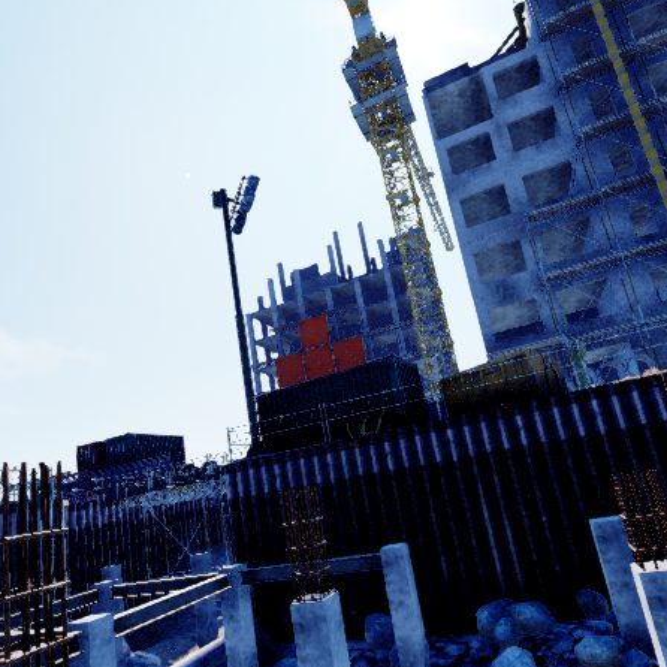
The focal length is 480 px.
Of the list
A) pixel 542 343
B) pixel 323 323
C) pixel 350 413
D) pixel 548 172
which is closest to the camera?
pixel 350 413

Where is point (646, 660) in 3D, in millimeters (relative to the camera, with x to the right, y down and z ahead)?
(6318, 6608, 9025)

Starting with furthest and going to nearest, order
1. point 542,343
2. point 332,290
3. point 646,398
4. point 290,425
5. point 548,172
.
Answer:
point 332,290
point 548,172
point 542,343
point 290,425
point 646,398

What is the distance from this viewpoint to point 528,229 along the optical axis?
101ft

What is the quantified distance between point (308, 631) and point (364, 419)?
28.7ft

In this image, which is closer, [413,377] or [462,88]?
[413,377]

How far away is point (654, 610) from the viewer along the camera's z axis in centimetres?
562

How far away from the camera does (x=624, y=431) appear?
1255 cm

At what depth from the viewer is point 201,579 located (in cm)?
1377

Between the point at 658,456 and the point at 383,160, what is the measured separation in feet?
144

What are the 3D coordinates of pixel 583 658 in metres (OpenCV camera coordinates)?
(5.33, 6.95, 9.53)

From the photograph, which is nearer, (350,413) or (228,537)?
(350,413)

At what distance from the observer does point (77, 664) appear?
28.1 ft

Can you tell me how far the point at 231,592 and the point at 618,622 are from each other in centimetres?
975

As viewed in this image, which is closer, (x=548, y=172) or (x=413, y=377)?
(x=413, y=377)

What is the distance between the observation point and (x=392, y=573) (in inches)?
454

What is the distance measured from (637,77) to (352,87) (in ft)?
99.1

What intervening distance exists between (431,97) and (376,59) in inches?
725

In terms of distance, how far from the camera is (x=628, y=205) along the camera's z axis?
28.9m

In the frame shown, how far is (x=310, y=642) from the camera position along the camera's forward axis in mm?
7067

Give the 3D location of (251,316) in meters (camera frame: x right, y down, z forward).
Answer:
(-11.25, -1.97, 66.85)

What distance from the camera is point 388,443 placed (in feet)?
48.7

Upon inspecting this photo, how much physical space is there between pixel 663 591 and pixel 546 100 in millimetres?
33588
